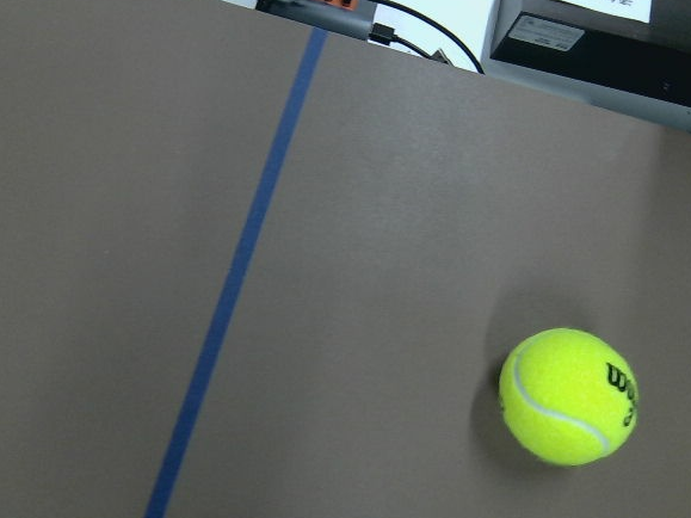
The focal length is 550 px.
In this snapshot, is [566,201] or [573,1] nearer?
[566,201]

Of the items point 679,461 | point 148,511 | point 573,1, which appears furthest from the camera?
point 573,1

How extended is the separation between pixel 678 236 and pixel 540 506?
18.9 centimetres

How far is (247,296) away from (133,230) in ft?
0.26

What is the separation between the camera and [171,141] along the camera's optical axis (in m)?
0.33

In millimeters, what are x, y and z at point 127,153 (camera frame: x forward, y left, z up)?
(330, 132, 64)

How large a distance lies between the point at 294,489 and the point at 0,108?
0.931ft

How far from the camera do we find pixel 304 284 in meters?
0.33

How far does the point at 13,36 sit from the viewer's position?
13.23 inches

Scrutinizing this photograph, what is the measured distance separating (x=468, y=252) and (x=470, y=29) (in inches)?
8.95

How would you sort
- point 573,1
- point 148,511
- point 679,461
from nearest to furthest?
point 148,511
point 679,461
point 573,1

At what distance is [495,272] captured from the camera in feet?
1.11

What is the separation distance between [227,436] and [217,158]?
163 mm

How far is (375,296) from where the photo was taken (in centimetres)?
32.9

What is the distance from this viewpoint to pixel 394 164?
344 mm

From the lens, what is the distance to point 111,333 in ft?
1.02

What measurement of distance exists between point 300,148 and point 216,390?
0.500ft

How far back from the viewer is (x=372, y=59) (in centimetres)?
35.3

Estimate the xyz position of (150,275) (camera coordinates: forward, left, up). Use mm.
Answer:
(320, 113, -9)

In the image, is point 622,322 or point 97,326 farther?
point 622,322

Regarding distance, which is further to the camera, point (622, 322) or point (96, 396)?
point (622, 322)

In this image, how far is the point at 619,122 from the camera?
362 millimetres

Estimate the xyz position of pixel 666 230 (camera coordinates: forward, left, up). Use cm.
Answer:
(35.1, -20.5, 1.8)
